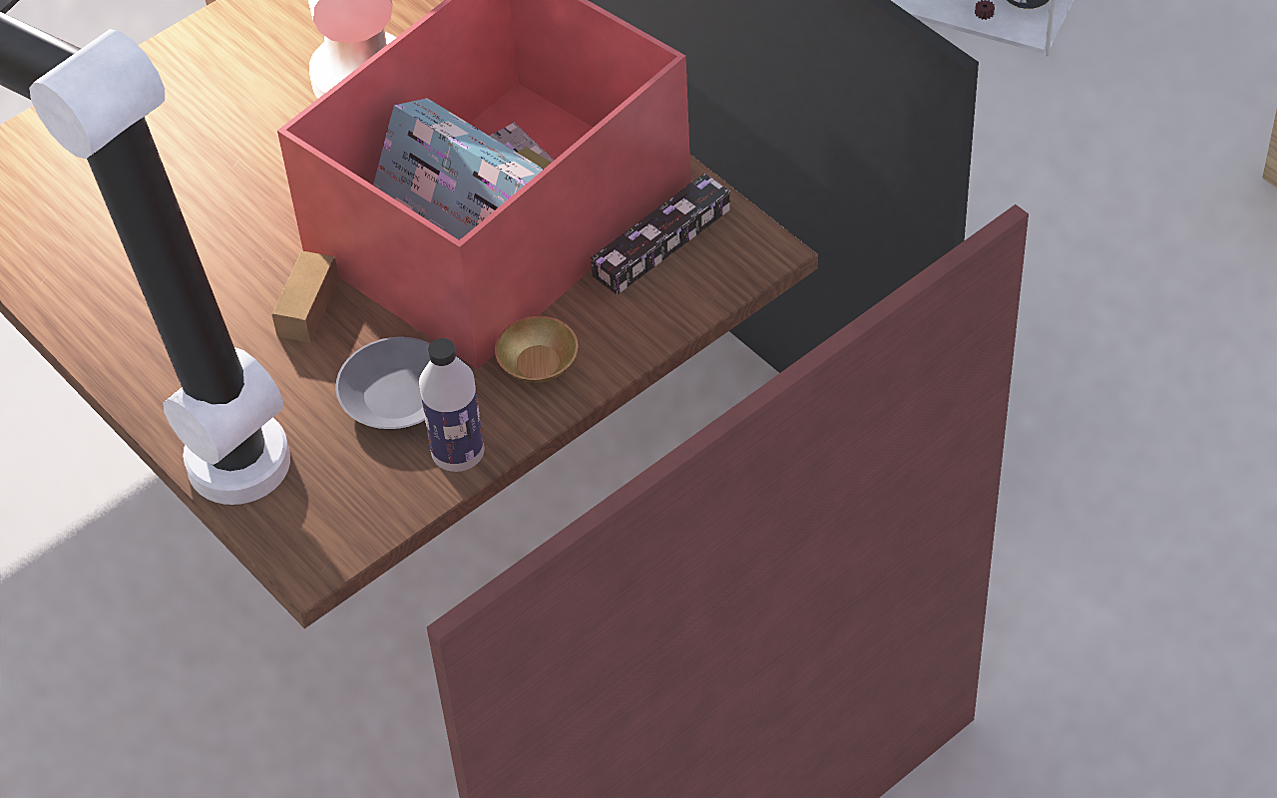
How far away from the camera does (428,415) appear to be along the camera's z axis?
2956 millimetres

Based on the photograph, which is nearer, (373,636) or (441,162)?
(441,162)

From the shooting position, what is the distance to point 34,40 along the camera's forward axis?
268.4 cm

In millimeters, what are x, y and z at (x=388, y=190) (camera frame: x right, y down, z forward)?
(-310, -259, 3200)

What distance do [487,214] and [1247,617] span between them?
1.328 meters

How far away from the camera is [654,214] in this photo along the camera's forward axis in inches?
126.59

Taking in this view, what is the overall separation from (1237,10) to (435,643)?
8.249 ft

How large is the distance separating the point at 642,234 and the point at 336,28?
482 mm

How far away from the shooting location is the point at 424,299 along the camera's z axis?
309.6cm

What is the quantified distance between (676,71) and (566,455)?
965 mm

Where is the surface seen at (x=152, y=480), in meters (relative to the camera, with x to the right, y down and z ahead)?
(-0.745, 0.125, 3.955)

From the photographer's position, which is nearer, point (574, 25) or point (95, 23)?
point (574, 25)

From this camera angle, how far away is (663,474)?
8.573 feet

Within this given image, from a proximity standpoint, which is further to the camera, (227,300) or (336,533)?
(227,300)

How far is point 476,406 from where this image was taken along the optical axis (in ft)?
9.731

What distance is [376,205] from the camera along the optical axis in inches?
119.08

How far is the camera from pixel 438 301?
3073mm
